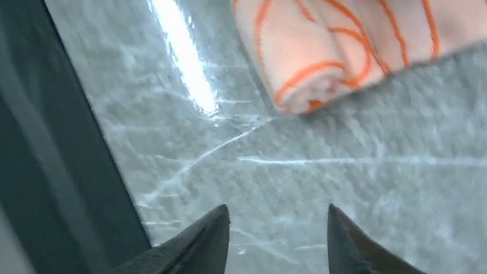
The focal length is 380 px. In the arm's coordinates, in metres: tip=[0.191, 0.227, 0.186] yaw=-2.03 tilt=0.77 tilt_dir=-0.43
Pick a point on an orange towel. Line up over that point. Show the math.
Orange towel: at (336, 16)
Where the gripper would land: (292, 168)
Gap right in the picture ~ 0.034 m
Gap up in the picture ~ 0.116 m
Picture right, in the arm's axes = (cos(yaw), sin(yaw)) = (cos(-2.03), sin(-2.03)) = (-0.443, -0.896)
Picture up, in the arm's axes = (-sin(yaw), cos(yaw)) = (0.896, -0.443)
Move = gap right * picture right + gap up * picture up = 0.034 * (-0.443, -0.896) + 0.116 * (0.896, -0.443) = (0.089, -0.082) m
New position = tip + move = (0.191, 0.227) + (0.089, -0.082) = (0.280, 0.145) m
Distance to move = sqrt(0.089**2 + (-0.082)**2) = 0.121 m
Lined up before the move (within 0.02 m)? 0.121 >= 0.02, so no
